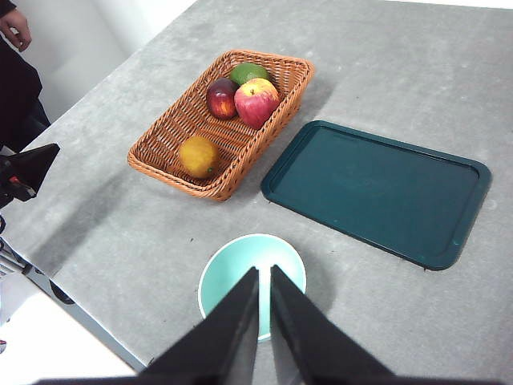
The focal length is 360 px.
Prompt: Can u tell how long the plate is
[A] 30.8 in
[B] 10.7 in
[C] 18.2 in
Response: [B] 10.7 in

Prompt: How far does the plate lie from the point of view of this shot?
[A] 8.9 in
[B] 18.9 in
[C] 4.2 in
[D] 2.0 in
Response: [B] 18.9 in

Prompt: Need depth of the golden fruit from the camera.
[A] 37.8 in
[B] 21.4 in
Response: [B] 21.4 in

